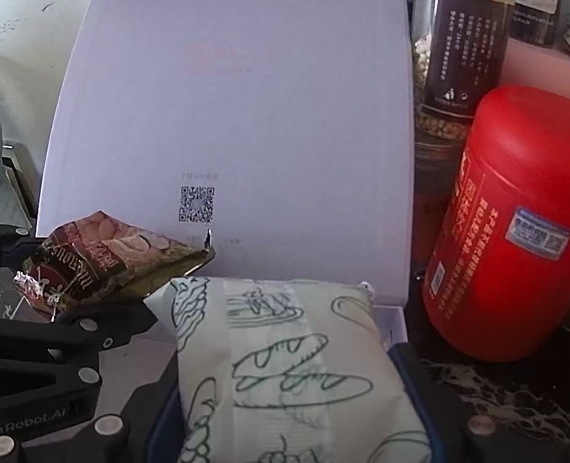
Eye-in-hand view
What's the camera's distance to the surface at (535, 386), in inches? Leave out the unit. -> 7.9
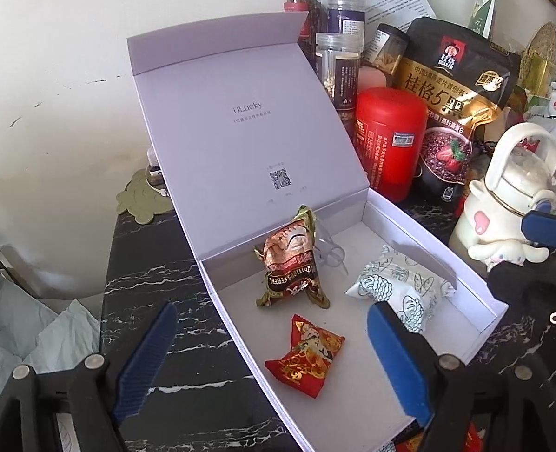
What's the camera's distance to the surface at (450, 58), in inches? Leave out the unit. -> 12.1
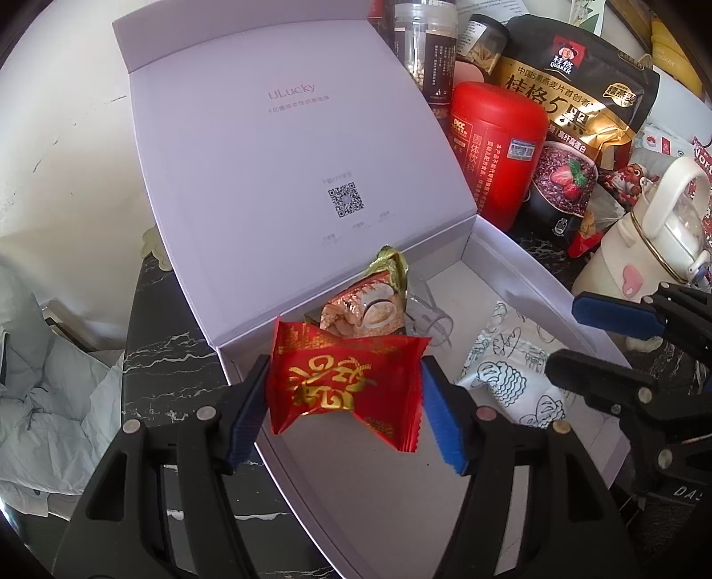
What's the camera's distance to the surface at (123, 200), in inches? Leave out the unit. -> 12.2
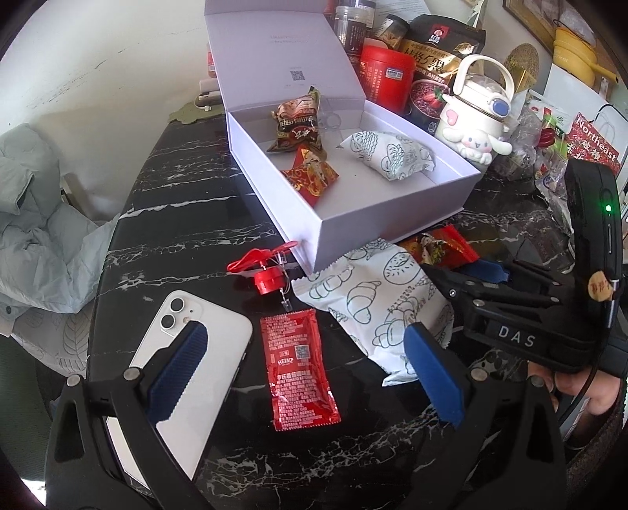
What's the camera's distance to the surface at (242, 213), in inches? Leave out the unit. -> 8.7
